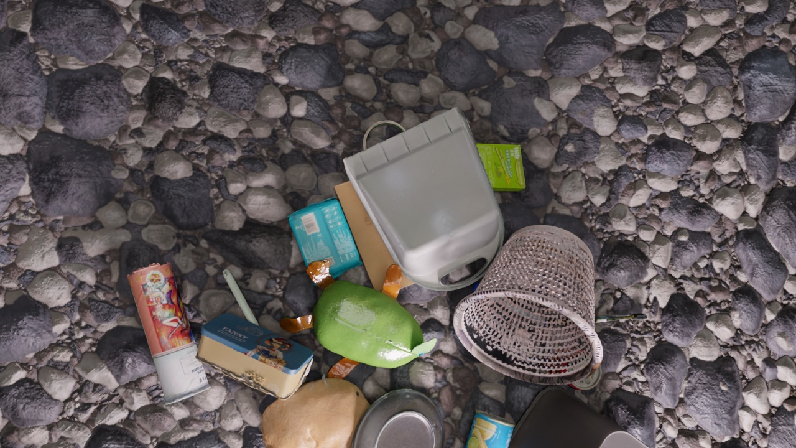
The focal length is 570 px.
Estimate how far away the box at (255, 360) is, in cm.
90.1
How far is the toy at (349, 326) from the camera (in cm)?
94.5
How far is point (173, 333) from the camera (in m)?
0.878
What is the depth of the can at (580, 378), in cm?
98.1
